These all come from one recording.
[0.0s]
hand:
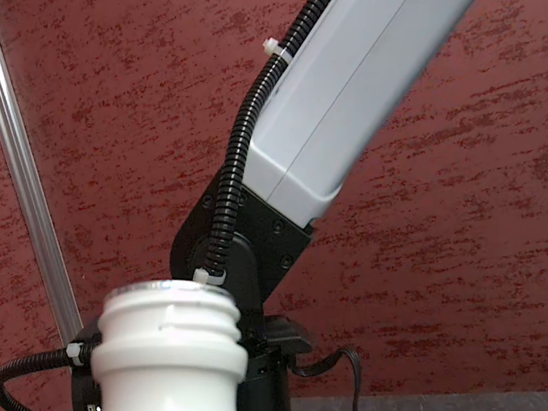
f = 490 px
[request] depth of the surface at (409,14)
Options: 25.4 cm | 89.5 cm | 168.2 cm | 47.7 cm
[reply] 25.4 cm
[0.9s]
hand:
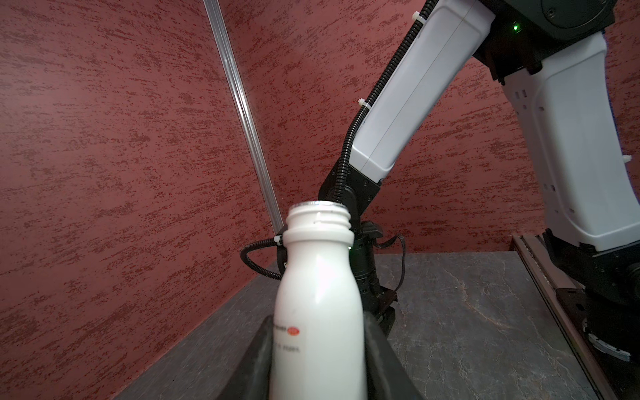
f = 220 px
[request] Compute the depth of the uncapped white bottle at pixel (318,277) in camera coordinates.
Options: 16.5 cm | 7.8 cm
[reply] 7.8 cm
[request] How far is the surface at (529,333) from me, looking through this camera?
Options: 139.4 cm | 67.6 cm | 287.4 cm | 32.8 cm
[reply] 32.8 cm
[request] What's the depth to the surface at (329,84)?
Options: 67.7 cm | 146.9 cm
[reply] 67.7 cm
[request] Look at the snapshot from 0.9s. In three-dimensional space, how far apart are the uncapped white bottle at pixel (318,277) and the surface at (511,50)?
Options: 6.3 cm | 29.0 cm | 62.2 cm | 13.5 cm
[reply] 29.0 cm
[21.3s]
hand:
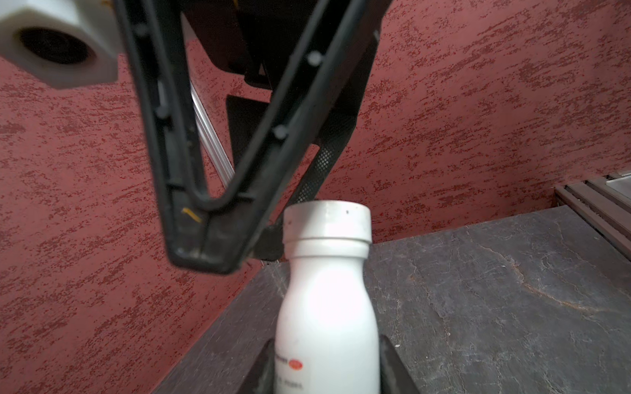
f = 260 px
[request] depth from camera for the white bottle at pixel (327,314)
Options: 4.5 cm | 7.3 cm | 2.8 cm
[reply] 7.3 cm
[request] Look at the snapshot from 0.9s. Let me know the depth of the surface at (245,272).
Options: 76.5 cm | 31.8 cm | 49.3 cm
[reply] 76.5 cm
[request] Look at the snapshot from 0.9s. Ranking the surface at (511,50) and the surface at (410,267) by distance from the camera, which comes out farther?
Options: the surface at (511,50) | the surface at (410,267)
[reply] the surface at (410,267)
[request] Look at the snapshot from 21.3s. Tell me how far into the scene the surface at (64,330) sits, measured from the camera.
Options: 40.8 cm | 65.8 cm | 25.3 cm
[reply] 40.8 cm
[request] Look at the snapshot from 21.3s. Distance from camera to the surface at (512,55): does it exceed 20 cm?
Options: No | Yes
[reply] Yes
